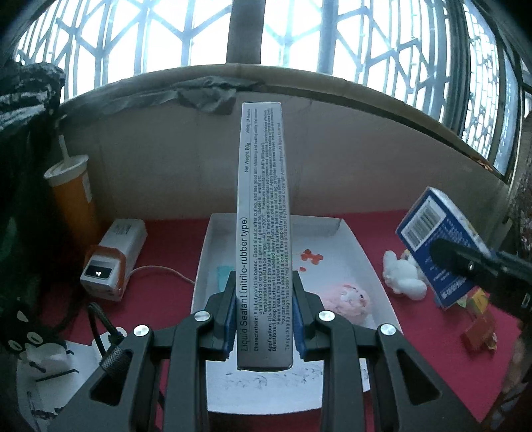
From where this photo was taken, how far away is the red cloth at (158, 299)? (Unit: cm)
24.8 centimetres
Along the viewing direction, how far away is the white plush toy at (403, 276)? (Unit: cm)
27.4 centimetres
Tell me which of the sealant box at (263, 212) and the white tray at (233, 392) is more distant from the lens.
The white tray
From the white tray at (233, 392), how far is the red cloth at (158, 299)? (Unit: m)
0.163 metres
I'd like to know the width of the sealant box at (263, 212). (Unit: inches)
1.1 inches
